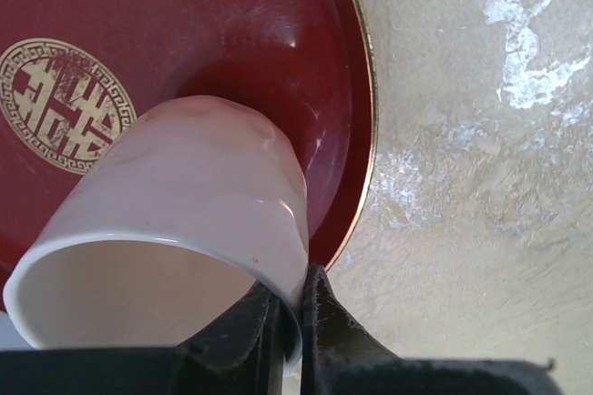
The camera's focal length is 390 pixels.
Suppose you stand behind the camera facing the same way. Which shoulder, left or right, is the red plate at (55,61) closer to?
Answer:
Left.
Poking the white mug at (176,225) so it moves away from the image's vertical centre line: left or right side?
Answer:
Right.
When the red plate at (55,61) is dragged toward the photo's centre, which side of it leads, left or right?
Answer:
Right.
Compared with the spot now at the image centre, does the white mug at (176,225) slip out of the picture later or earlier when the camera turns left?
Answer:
Later.
